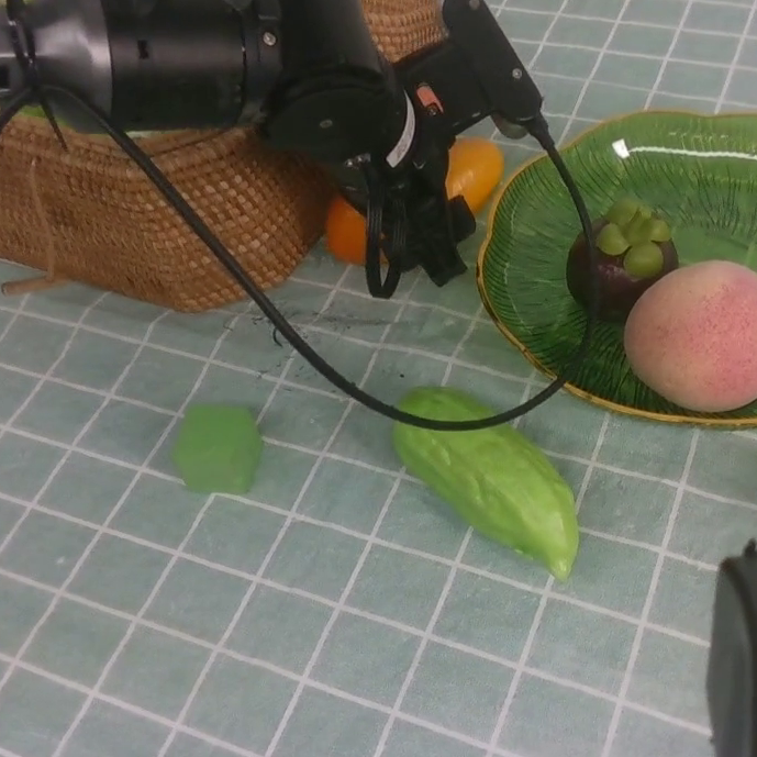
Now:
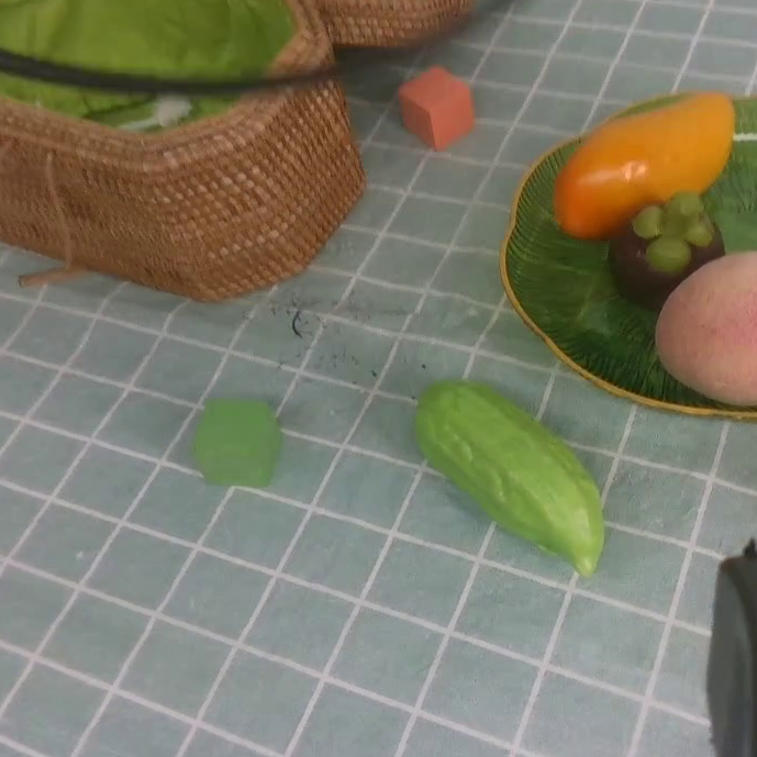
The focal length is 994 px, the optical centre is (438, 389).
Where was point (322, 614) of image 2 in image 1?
[302, 618]
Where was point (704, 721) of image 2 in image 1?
[679, 720]
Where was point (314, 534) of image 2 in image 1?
[294, 540]
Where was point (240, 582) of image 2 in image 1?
[220, 587]
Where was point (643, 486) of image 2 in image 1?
[616, 492]
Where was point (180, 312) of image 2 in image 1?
[161, 322]
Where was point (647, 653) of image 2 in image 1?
[620, 654]
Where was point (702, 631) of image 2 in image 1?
[674, 633]
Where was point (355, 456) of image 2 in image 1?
[334, 463]
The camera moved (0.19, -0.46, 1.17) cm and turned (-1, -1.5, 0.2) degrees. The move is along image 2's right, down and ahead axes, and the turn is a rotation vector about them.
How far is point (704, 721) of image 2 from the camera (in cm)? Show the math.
Same point in image 1: (679, 720)
Lens distortion: small
Without the rotation = (679, 720) rotated by (1, 1.5, -0.2) degrees = (706, 702)
Shift in y = 702 - 721 = -19 px
Pixels from centre = 702 - 389 = 313 px
Depth = (focal length × move down - pixels from centre × move ahead) / shift = (994 × (-0.46) - 313 × 1.17) / (-19) = (-457.24 - 366.21) / (-19) = -823.45 / (-19) = 43.3 cm
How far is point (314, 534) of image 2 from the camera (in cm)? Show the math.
Same point in image 1: (294, 540)
Lens distortion: small
Without the rotation = (294, 540) rotated by (1, 1.5, -0.2) degrees = (321, 522)
Shift in y = 522 - 534 = -12 px
Pixels from centre = 522 - 389 = 133 px
Depth = (focal length × move down - pixels from centre × move ahead) / shift = (994 × (-0.46) - 133 × 1.17) / (-12) = (-457.24 - 155.61) / (-12) = -612.85 / (-12) = 51.1 cm
